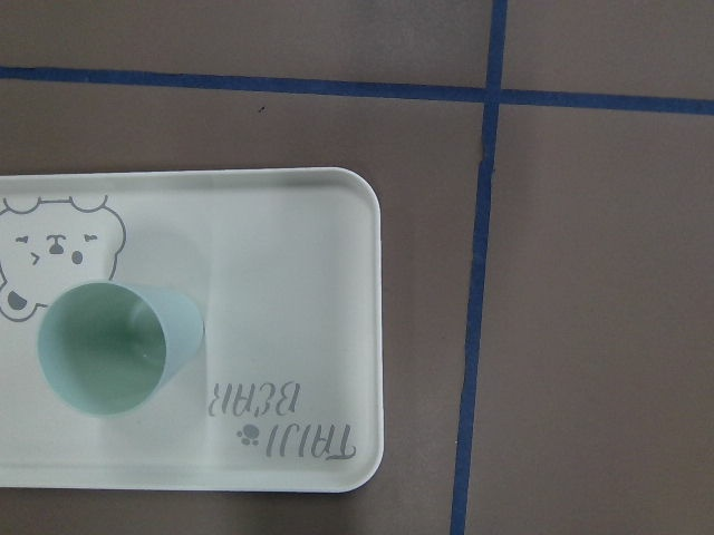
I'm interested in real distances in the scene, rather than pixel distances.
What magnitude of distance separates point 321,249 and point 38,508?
28.3 centimetres

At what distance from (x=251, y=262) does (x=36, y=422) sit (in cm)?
19.8

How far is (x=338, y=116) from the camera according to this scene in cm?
35.8

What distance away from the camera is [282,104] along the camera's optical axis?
36.0cm

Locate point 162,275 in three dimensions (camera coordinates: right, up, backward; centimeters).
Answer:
(-13.9, -0.7, -36.6)

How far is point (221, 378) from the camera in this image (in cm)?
36.5

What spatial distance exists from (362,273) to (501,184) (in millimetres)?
113

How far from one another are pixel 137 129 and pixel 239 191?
8.6 centimetres

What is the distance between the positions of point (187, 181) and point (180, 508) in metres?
0.234

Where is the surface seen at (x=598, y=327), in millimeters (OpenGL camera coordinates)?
(164, -42, -352)

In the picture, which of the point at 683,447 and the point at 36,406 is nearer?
the point at 683,447

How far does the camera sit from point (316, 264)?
0.359m

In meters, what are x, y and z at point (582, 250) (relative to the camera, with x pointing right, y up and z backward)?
(0.153, 0.011, -0.351)

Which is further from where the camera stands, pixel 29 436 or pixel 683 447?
pixel 29 436

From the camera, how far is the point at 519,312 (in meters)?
0.354

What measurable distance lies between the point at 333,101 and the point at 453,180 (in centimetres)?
10.0

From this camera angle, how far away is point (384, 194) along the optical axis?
1.170 ft

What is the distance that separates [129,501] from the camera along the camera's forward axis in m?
0.372

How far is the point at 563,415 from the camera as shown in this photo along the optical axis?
1.161ft

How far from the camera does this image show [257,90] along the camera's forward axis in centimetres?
36.1
